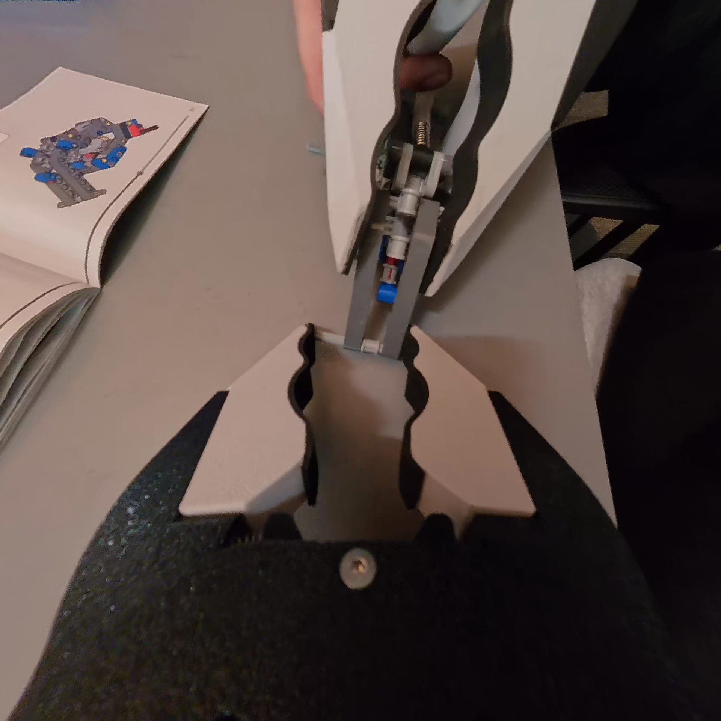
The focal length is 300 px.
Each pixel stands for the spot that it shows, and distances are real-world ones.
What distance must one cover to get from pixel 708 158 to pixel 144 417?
0.347 m

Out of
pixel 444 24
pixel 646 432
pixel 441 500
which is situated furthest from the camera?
pixel 646 432

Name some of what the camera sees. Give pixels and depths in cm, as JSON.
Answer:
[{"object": "grey table", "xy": [218, 233], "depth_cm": 16.9}, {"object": "open instruction booklet", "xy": [78, 194], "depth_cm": 16.0}, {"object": "assembly", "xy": [413, 272], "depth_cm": 11.6}]

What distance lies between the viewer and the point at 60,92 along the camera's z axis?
0.189m

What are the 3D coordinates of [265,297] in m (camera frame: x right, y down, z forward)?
(-0.050, -0.033, 0.160)

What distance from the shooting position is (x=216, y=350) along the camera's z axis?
15.3 cm

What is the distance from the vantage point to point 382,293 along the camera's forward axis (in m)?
0.126

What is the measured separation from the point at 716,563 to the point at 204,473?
198 millimetres

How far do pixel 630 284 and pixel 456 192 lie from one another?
0.732 feet

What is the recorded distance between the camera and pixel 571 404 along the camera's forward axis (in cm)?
14.6

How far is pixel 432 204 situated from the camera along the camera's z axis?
11.3cm

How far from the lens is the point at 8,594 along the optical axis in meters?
0.126

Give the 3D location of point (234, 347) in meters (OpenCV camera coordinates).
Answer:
(-0.064, -0.006, 0.153)

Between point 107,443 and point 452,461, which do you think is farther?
point 107,443

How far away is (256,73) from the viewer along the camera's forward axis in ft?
0.652

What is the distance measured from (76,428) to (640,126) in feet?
1.214

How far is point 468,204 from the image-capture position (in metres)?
0.103

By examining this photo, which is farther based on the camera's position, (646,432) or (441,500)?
(646,432)
